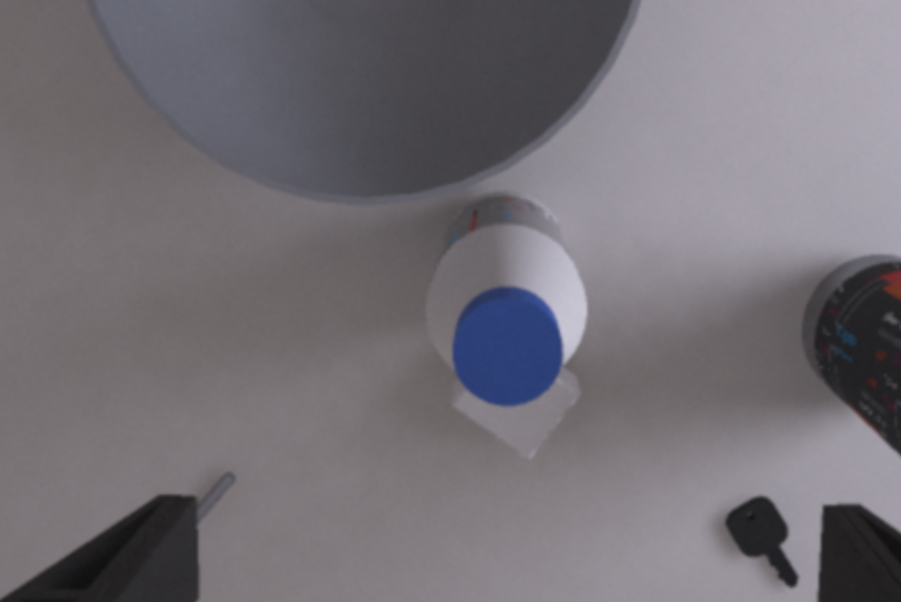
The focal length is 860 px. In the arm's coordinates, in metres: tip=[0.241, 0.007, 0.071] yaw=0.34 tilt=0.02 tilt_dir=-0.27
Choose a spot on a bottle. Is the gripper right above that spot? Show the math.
Bottle: at (505, 298)
Where the gripper would land: (503, 326)
Error right in the picture ≈ 0.001 m
Error up in the picture ≈ 0.008 m
Picture right, in the arm's axes = (cos(yaw), sin(yaw)) = (cos(0.34), sin(0.34)) = (0.943, 0.333)
Picture up, in the arm's axes = (-sin(yaw), cos(yaw)) = (-0.333, 0.943)
Move = error right × picture right + error up × picture up = 0.001 × (0.943, 0.333) + 0.008 × (-0.333, 0.943) = (-0.002, 0.008) m
Target = tip + move = (0.241, 0.007) + (-0.002, 0.008) = (0.239, 0.015) m
Length of the move = √((-0.002)² + 0.008²) = 0.008 m
Lined up (within 0.02 m)? 0.008 < 0.02, so yes
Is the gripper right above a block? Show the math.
Block: at (525, 418)
Where the gripper would land: (503, 326)
Error right in the picture ≈ 0.011 m
Error up in the picture ≈ -0.072 m
Picture right, in the arm's axes = (cos(yaw), sin(yaw)) = (cos(0.34), sin(0.34)) = (0.943, 0.333)
Picture up, in the arm's axes = (-sin(yaw), cos(yaw)) = (-0.333, 0.943)
Move = error right × picture right + error up × picture up = 0.011 × (0.943, 0.333) + (-0.072) × (-0.333, 0.943) = (0.034, -0.064) m
Target = tip + move = (0.241, 0.007) + (0.034, -0.064) = (0.275, -0.057) m
Length of the move = √(0.034² + (-0.064)²) = 0.072 m
Lined up (within 0.02 m)? 0.072 ≥ 0.02, so no
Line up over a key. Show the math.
Key: at (763, 534)
Where the gripper would land: (503, 326)
Error right in the picture ≈ 0.116 m
Error up in the picture ≈ -0.132 m
Picture right, in the arm's axes = (cos(yaw), sin(yaw)) = (cos(0.34), sin(0.34)) = (0.943, 0.333)
Picture up, in the arm's axes = (-sin(yaw), cos(yaw)) = (-0.333, 0.943)
Move = error right × picture right + error up × picture up = 0.116 × (0.943, 0.333) + (-0.132) × (-0.333, 0.943) = (0.153, -0.086) m
Target = tip + move = (0.241, 0.007) + (0.153, -0.086) = (0.394, -0.079) m
Length of the move = √(0.153² + (-0.086)²) = 0.176 m
Already lined up (within 0.02 m)? 0.176 ≥ 0.02, so no
